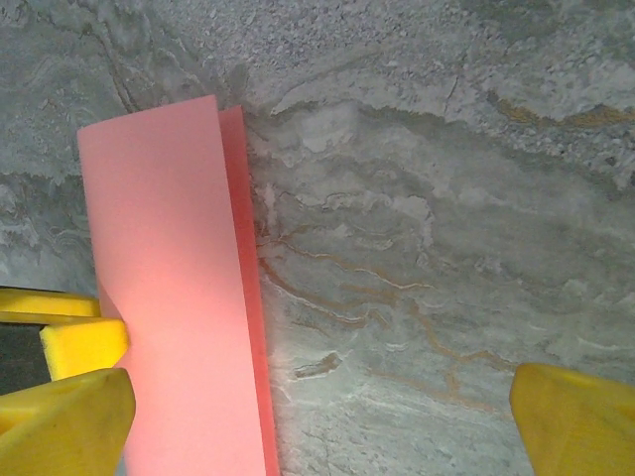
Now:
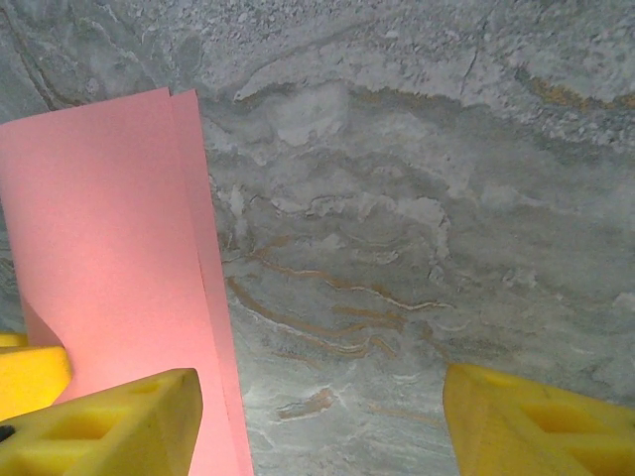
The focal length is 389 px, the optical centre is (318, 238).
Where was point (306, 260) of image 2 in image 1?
[321, 245]
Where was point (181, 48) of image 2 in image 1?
[232, 72]
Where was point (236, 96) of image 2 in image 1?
[272, 111]
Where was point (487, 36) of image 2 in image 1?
[466, 66]
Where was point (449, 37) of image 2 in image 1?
[436, 66]
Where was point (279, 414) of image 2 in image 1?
[295, 373]
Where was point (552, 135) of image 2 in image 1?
[515, 147]
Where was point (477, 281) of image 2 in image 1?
[454, 266]
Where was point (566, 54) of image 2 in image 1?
[526, 81]
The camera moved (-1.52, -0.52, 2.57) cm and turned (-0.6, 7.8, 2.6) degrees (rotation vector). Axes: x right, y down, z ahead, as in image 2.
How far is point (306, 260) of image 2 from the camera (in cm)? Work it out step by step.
Match in image 1: (321, 245)
Lens distortion: small
Without the rotation = (321, 245) rotated by (0.6, -7.8, -2.6) degrees = (268, 242)
Parallax in x = 268 - 306 = -38 px
Pixels from centre = 268 - 318 = -50 px
Depth = (focal length × move right - pixels from centre × move ahead) / parallax = (389 × (-1.52) - (-50) × 2.57) / (-38) = (-591.28 - (-128.5)) / (-38) = -462.78 / (-38) = 12.2 cm
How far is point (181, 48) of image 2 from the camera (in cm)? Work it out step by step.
Match in image 1: (232, 72)
Lens distortion: small
Without the rotation = (232, 72) rotated by (0.6, -7.8, -2.6) degrees = (166, 66)
Parallax in y = 66 - 48 = 18 px
Pixels from centre = 66 - 238 = -172 px
Depth = (focal length × move down - pixels from centre × move ahead) / parallax = (389 × (-0.52) - (-172) × 2.57) / 18 = (-202.28 - (-442.04)) / 18 = 239.76 / 18 = 13.3 cm
